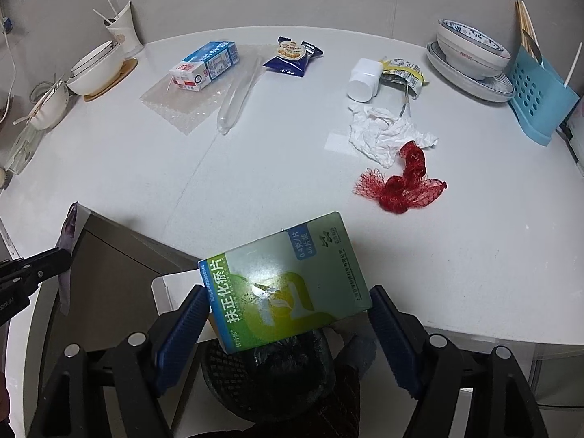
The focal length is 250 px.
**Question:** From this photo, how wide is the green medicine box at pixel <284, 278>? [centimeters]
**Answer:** ~4.8cm

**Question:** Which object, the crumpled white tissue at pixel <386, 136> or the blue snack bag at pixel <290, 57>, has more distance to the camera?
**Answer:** The blue snack bag

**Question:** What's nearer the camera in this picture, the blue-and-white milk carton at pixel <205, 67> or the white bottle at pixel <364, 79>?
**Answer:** The white bottle

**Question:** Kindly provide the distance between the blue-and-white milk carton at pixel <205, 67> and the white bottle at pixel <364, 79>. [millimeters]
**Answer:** ~244mm

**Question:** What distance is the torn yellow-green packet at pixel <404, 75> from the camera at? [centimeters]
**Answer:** ~29.0cm

